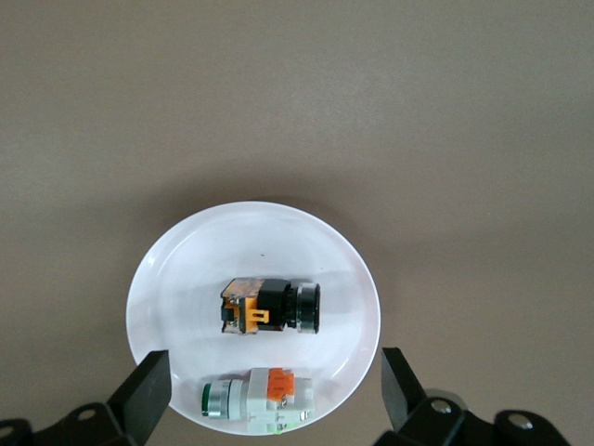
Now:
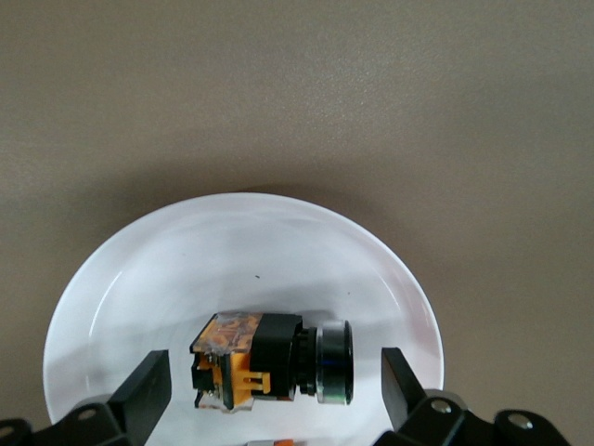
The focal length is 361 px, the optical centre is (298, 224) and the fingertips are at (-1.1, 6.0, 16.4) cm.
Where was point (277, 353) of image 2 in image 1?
[273, 299]
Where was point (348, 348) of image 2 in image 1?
[316, 299]
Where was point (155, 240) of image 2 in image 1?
[196, 230]
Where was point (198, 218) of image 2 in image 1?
[224, 217]
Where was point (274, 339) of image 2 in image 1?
[271, 292]
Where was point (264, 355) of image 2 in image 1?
[265, 300]
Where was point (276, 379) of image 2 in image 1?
[272, 315]
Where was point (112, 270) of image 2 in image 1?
[169, 249]
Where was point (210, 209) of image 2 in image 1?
[232, 211]
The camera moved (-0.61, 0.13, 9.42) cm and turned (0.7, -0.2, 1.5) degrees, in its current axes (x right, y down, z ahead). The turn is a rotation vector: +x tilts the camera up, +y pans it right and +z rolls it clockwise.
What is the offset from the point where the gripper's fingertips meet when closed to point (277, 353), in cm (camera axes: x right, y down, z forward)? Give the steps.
Same point in image 1: (273, 299)
Lens distortion: small
With the camera's turn undone = (273, 299) rotated by (-0.7, 0.2, -1.5) degrees = (276, 304)
Parallax in y = 304 - 353 = -49 px
Pixels from centre = 304 - 224 = 80 px
Depth = (focal length * move down - pixels from centre * move ahead) / parallax = (361 * 0.13 - 80 * 9.42) / (-49) = (46.93 - 753.6) / (-49) = -706.67 / (-49) = 14.4 cm
Right of the camera = (x - centre x) * depth / focal length = (277 - 298) * 14.4 / 361 = -0.8 cm
Down from the camera = (y - centre y) * depth / focal length = (353 - 224) * 14.4 / 361 = 5.1 cm
Offset = (right, down, depth) - fingertips = (-0.8, 5.1, 14.4) - (-1.1, 6.0, 16.4) = (0.3, -0.9, -2.0) cm
If I closed now, would that point be between the fingertips? maybe
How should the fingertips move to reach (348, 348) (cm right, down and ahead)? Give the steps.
Same point in image 1: (316, 299)
Lens distortion: small
With the camera's turn undone = (316, 299) rotated by (-0.7, 0.2, -1.5) degrees = (319, 303)
Parallax in y = 303 - 348 = -45 px
Pixels from centre = 303 - 224 = 79 px
Depth = (focal length * move down - pixels from centre * move ahead) / parallax = (361 * 0.13 - 79 * 9.42) / (-45) = (46.93 - 744.18) / (-45) = -697.25 / (-45) = 15.5 cm
Right of the camera = (x - centre x) * depth / focal length = (348 - 298) * 15.5 / 361 = 2.1 cm
Down from the camera = (y - centre y) * depth / focal length = (348 - 224) * 15.5 / 361 = 5.3 cm
Offset = (right, down, depth) - fingertips = (2.1, 5.3, 15.5) - (-1.1, 6.0, 16.4) = (3.2, -0.7, -0.9) cm
If I closed now, would that point be between the fingertips? maybe
